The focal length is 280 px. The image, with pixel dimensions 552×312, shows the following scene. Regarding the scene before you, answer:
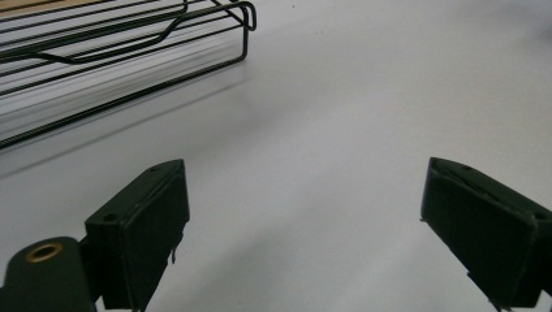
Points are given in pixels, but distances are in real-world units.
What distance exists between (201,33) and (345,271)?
244 mm

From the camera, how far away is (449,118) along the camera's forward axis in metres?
0.217

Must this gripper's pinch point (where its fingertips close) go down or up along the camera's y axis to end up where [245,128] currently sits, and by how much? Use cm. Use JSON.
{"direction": "up", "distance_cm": 2.7}

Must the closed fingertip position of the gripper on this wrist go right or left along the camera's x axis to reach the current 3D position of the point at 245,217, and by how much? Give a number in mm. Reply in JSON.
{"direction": "left", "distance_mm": 26}

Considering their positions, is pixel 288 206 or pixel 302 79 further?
pixel 302 79

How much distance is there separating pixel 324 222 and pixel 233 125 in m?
0.091

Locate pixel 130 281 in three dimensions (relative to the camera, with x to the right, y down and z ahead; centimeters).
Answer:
(-3.3, 2.8, 6.3)

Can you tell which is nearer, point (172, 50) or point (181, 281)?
point (181, 281)

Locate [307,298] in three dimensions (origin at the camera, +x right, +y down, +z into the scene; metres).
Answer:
(0.014, 0.066, 0.130)

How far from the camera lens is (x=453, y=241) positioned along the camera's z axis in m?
0.081

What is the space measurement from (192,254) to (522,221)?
0.419ft

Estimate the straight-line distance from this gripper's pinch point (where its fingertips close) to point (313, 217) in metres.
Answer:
0.051

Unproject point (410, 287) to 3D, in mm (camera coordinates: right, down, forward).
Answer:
(65, 64, 136)

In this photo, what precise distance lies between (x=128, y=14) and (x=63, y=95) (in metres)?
0.127

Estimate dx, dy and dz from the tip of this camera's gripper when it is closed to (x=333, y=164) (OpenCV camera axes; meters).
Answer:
(0.027, -0.002, 0.068)

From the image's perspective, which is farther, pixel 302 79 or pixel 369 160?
pixel 302 79

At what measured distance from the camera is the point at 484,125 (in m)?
0.216

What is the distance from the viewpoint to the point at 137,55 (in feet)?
0.781

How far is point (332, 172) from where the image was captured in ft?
0.581

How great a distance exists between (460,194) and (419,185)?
10.5cm

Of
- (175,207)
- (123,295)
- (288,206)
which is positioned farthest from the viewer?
(288,206)

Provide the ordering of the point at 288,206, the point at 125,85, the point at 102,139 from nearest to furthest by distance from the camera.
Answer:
1. the point at 288,206
2. the point at 102,139
3. the point at 125,85

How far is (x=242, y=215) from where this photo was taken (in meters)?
0.154

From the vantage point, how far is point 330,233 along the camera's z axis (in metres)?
0.151

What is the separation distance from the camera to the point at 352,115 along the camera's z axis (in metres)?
0.212

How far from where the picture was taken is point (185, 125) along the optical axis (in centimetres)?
19.4

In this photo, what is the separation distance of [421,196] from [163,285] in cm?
14.9
